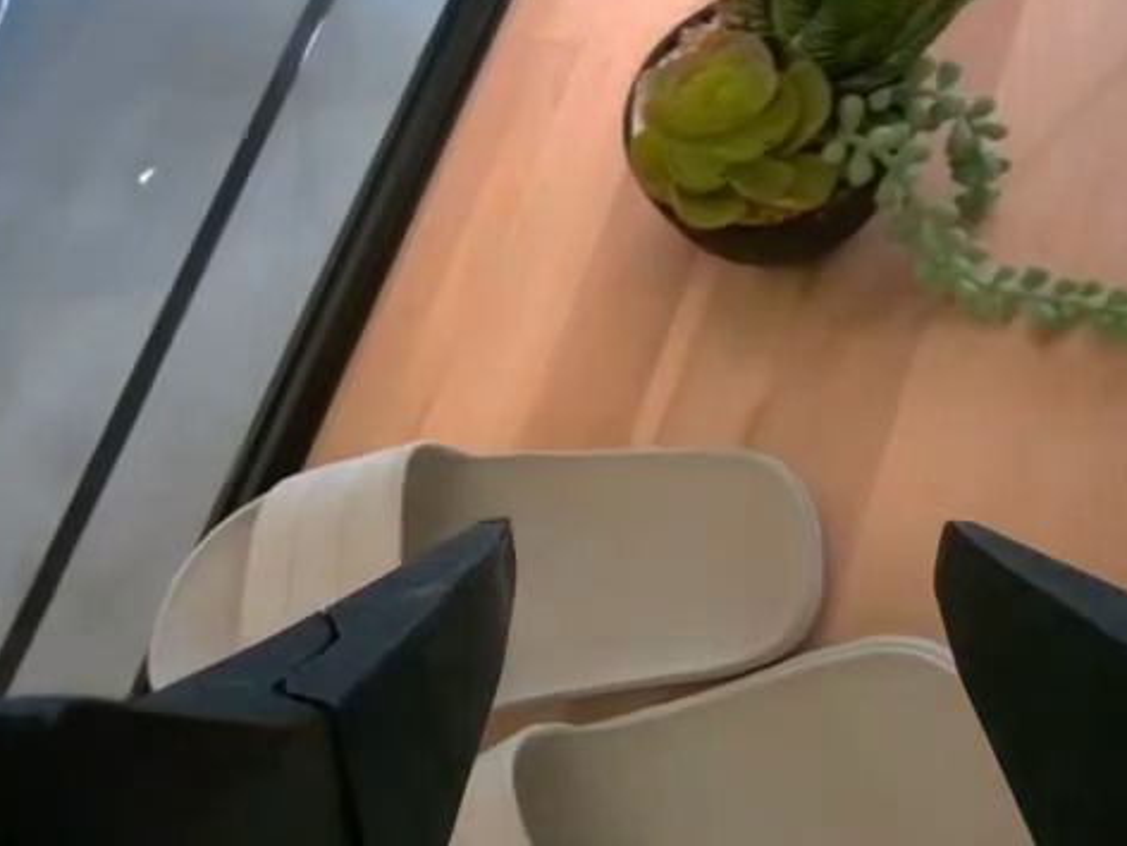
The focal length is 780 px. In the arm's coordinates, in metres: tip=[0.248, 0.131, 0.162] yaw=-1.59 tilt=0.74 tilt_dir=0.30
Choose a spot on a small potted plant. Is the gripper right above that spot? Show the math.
Small potted plant: pixel (786, 118)
Going straight down, the gripper lands at: (805, 638)
Gap right in the image ≈ 0.011 m, after correcting for the viewing angle (in raw pixels, the point is left of the landing spot)
Gap up in the image ≈ 0.153 m
Image right, in the arm's axes = (cos(yaw), sin(yaw)) = (cos(-1.59), sin(-1.59)) = (-0.019, -1.000)
Image up, in the arm's axes = (-sin(yaw), cos(yaw)) = (1.000, -0.019)
Move = gap right × image right + gap up × image up = 0.011 × (-0.019, -1.000) + 0.153 × (1.000, -0.019) = (0.153, -0.014) m
New position = tip + move = (0.248, 0.131) + (0.153, -0.014) = (0.401, 0.117) m
Length of the move = √(0.153² + (-0.014)²) = 0.154 m
Lined up (within 0.02 m)? 0.154 ≥ 0.02, so no
